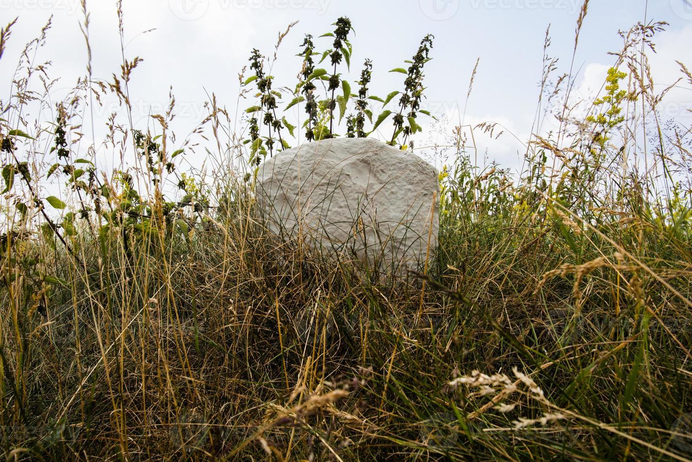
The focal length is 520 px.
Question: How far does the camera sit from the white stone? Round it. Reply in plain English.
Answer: 136 cm or so.

